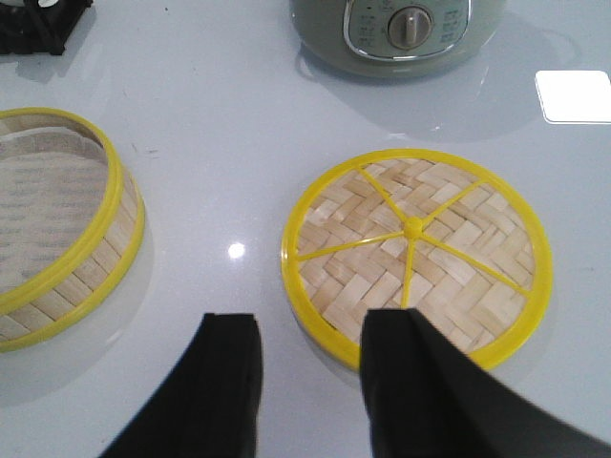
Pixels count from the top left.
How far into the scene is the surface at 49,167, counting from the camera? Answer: I'd say 46.1 cm.
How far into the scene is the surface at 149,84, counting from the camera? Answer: I'd say 57.1 cm.
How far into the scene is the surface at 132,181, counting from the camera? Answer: I'd say 45.2 cm.
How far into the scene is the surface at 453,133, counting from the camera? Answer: I'd say 49.2 cm.
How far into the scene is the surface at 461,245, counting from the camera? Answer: I'd say 37.4 cm.
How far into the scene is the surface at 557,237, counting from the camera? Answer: I'd say 41.4 cm.
